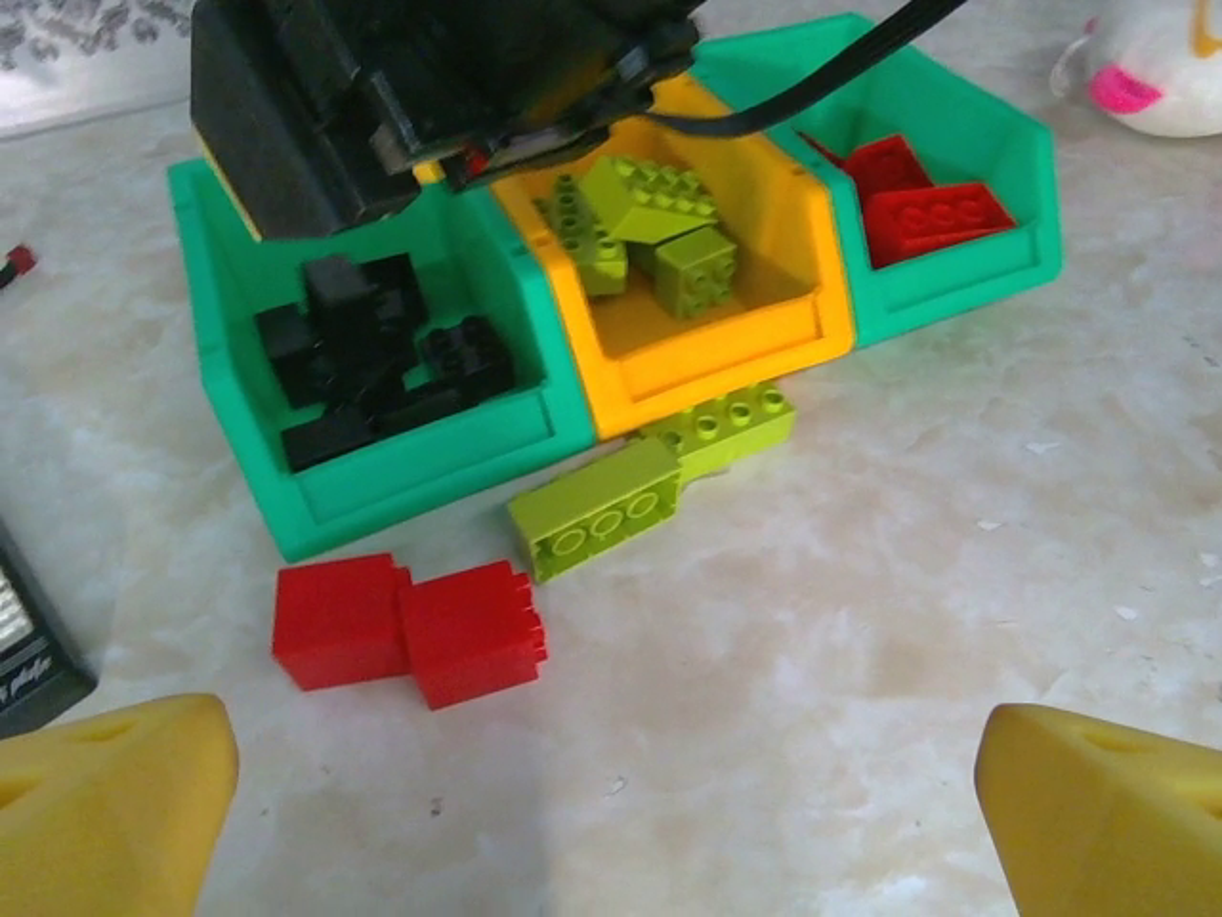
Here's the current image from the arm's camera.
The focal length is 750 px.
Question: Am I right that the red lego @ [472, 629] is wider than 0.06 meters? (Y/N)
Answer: N

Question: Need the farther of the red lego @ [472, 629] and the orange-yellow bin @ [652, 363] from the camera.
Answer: The orange-yellow bin is more distant.

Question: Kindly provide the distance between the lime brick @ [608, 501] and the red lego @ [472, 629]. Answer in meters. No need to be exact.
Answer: Roughly 0.07 meters in a straight line.

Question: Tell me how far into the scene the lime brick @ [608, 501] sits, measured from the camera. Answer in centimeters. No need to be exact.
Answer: Depth: 27 centimeters.

